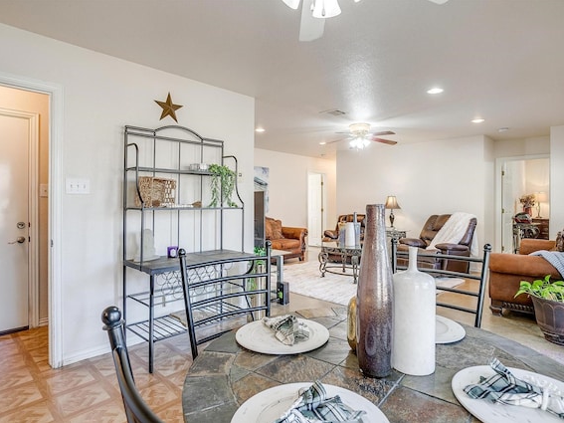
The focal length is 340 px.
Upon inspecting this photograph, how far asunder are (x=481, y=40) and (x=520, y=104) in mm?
2113

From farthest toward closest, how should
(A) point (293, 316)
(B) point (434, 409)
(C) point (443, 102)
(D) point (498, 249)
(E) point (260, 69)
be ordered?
(D) point (498, 249)
(C) point (443, 102)
(E) point (260, 69)
(A) point (293, 316)
(B) point (434, 409)

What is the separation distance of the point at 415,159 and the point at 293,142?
2396mm

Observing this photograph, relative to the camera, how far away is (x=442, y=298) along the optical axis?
13.6ft

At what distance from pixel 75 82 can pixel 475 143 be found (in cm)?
595

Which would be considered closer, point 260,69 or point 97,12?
point 97,12

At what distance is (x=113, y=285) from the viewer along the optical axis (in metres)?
2.75

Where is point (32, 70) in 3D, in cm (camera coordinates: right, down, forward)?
(-174, -99, 238)

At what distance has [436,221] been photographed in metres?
6.06

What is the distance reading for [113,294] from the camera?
9.02 feet

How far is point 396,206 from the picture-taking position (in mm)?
6590

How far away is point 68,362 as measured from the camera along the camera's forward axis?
248 centimetres

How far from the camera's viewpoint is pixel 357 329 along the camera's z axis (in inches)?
35.5

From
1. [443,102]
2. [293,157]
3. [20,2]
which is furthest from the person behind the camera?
[293,157]

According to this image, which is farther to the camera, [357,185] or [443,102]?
[357,185]

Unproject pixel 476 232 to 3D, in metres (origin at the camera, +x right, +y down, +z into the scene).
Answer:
(3.40, 0.36, 5.85)

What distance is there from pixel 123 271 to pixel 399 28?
2734 mm

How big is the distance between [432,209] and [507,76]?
357 centimetres

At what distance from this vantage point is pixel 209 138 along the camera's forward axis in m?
3.32

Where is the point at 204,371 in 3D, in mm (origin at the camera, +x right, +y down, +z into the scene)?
(-210, 435, 918)

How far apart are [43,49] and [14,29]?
18 centimetres

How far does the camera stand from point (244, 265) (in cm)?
361

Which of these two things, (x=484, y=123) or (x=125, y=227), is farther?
(x=484, y=123)
